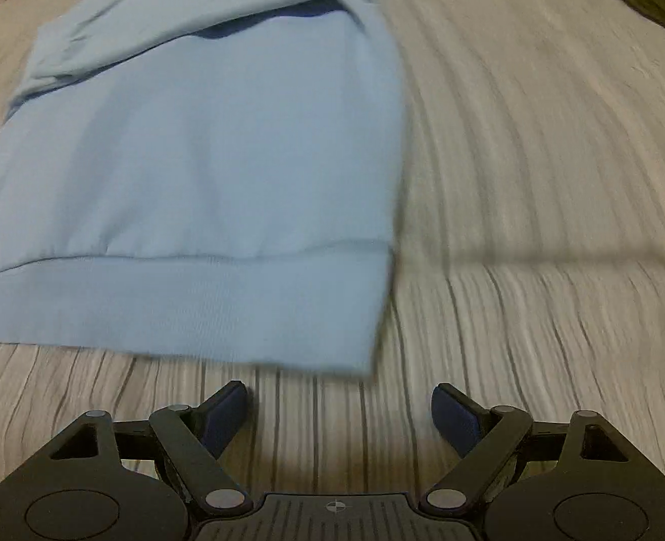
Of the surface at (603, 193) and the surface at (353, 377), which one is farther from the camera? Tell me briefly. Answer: Looks like the surface at (603, 193).
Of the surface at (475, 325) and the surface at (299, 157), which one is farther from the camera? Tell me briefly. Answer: Looks like the surface at (299, 157).
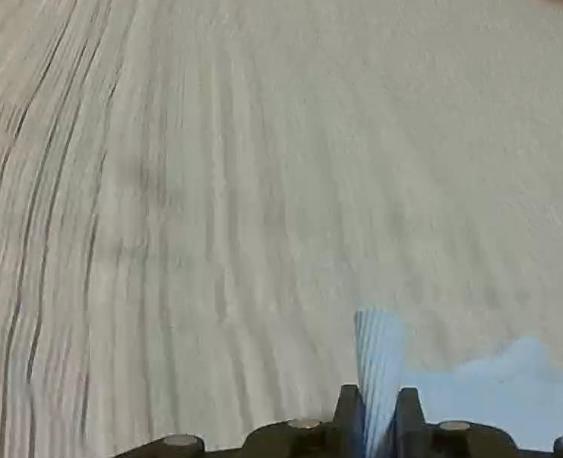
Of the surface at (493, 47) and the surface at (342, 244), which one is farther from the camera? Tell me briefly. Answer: Looks like the surface at (493, 47).
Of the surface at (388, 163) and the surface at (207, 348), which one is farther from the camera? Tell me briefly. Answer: Looks like the surface at (388, 163).
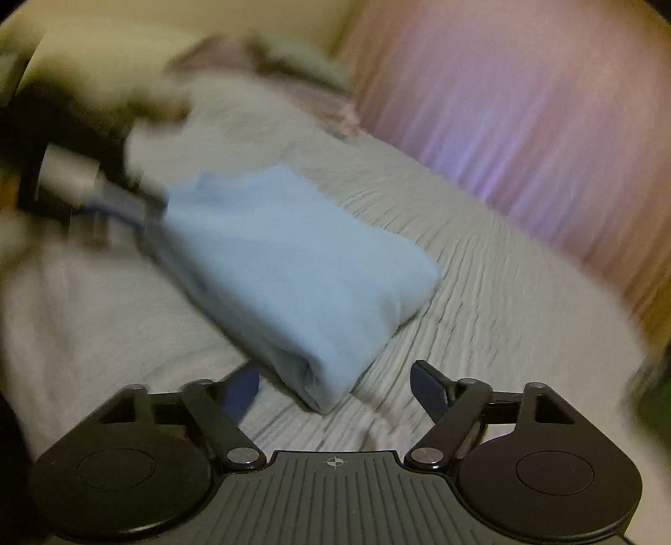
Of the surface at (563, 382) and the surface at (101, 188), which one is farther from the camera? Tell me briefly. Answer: Looks like the surface at (563, 382).
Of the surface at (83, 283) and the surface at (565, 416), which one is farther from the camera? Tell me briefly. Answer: Looks like the surface at (83, 283).
